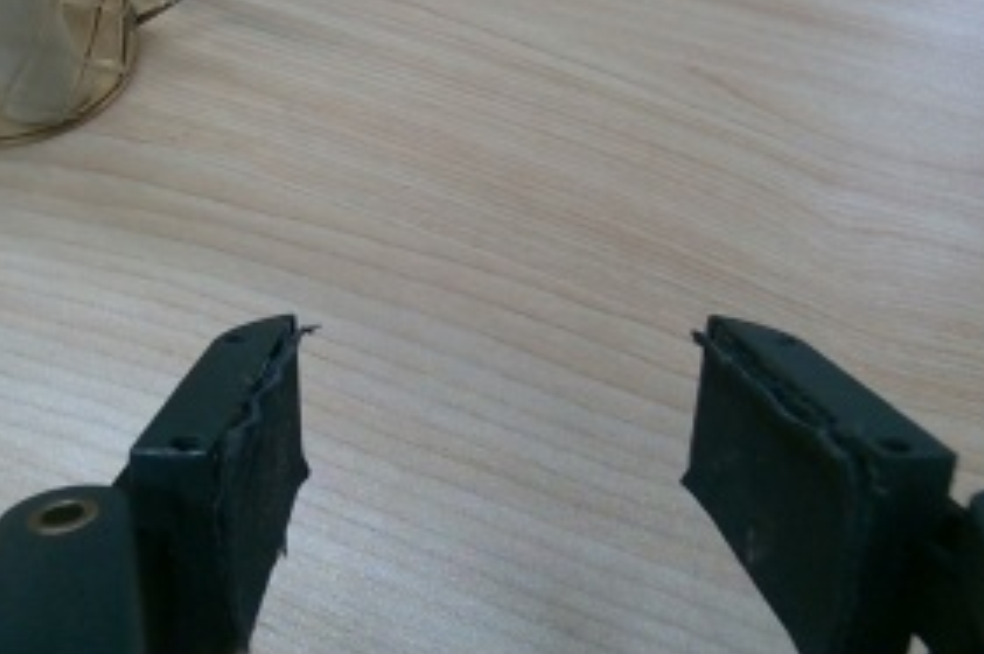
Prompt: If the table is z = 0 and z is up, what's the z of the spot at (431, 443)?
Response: 0 mm.

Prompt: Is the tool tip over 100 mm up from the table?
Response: No.

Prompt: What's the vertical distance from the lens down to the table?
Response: 148 mm.

